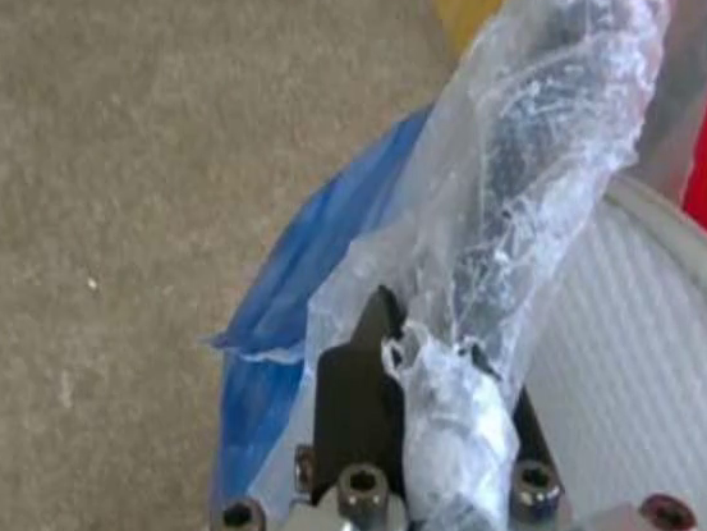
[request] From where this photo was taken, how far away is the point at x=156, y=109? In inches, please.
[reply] 18.4
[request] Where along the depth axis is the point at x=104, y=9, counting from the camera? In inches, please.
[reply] 19.2
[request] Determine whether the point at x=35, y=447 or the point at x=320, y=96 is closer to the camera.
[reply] point at x=35, y=447
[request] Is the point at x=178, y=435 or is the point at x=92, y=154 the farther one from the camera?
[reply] point at x=92, y=154
